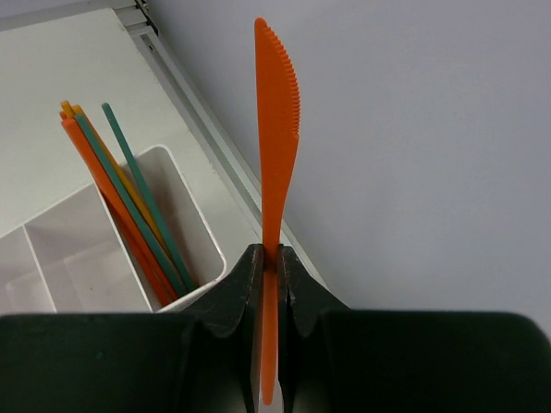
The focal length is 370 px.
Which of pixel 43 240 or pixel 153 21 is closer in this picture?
pixel 43 240

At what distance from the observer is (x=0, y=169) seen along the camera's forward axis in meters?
0.322

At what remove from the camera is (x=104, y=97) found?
377 mm

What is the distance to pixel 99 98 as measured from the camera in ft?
1.230

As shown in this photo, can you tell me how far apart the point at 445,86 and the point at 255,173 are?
244 millimetres

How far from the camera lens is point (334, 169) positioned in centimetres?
30.9

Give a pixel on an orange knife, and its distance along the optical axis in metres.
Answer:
(277,121), 0.107 metres

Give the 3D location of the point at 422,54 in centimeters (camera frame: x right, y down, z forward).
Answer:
(8.1, -8.4, 19.9)

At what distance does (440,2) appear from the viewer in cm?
17.9

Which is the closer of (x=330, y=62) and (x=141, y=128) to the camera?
(x=330, y=62)

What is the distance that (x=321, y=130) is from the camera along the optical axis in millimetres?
300

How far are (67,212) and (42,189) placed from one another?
112 mm

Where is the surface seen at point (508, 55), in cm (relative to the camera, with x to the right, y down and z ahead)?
(10.7, -6.9, 16.6)

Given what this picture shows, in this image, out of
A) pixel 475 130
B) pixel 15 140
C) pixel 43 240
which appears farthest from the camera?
pixel 15 140

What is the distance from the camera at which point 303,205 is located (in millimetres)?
374

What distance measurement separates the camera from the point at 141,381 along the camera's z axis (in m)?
0.034

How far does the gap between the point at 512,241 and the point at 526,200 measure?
0.092 ft

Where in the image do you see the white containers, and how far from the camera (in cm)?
(185, 190), 22.7 cm

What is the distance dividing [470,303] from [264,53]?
0.230m
